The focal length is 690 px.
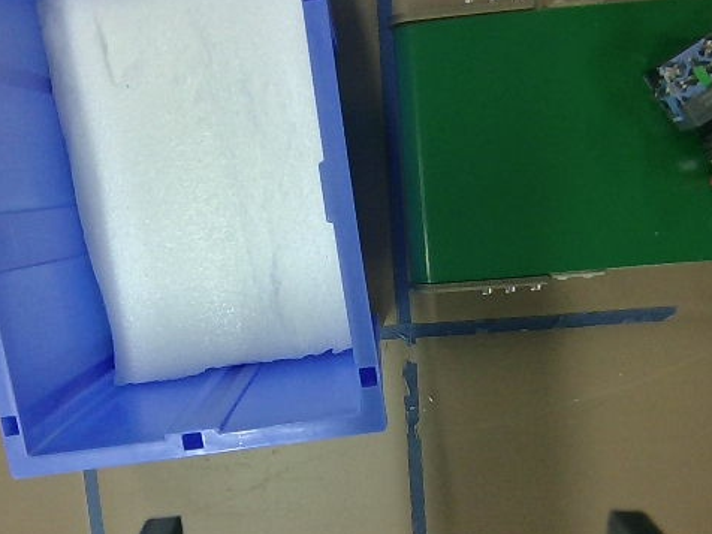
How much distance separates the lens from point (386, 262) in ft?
1.58

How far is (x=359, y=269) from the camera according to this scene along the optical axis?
346 millimetres

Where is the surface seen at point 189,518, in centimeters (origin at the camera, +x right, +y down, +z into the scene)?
(-12.4, 18.7, 50.9)

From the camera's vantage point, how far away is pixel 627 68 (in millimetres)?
395

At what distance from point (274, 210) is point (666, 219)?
0.23 meters

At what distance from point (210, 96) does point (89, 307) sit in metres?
0.16

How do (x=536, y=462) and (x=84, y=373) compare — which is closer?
(x=84, y=373)

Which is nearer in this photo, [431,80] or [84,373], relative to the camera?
[431,80]

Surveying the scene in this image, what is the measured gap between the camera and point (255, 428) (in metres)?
0.36

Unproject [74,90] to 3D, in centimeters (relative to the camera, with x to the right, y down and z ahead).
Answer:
(-18.1, -11.3, 44.2)

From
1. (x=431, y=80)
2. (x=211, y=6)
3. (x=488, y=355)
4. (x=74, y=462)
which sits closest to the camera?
(x=74, y=462)

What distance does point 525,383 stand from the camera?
0.49 metres

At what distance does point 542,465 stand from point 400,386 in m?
0.12

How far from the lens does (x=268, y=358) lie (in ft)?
1.50

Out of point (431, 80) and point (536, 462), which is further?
point (536, 462)

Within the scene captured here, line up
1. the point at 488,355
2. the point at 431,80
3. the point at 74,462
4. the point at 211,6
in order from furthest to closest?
the point at 488,355
the point at 211,6
the point at 431,80
the point at 74,462

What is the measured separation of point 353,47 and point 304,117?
66 millimetres

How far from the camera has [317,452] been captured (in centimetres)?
50.1

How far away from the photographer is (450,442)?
0.50m

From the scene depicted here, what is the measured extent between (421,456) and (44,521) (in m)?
0.29

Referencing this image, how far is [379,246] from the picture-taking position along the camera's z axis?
0.48 meters

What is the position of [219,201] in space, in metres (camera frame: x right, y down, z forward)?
(-0.088, -0.042, 0.446)

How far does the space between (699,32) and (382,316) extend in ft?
0.84
